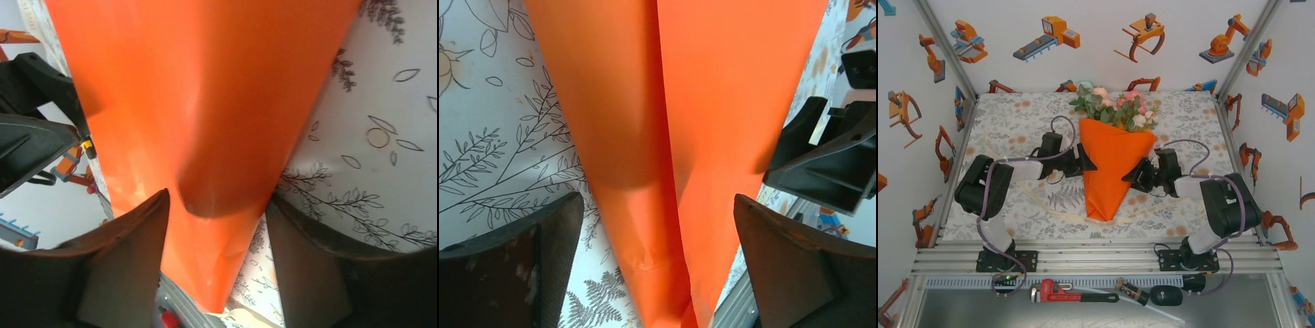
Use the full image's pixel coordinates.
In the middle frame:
range to the paper @ 712,136 ... 168 millimetres
front-most of the spot at pixel 551,228, the spot at pixel 587,247 ... The spot at pixel 551,228
the spot at pixel 549,176 camera distance ... 138 millimetres
range to the spot at pixel 582,291 ... 171 millimetres
the paper @ 712,136 distance from the spot at pixel 715,250 ... 101 millimetres
distance camera to the spot at pixel 481,268 ... 65 millimetres
sensor-to-spot at pixel 607,163 distance ... 130 millimetres
estimated 3D distance, the spot at pixel 551,228 to the spot at pixel 607,163 ... 40 millimetres
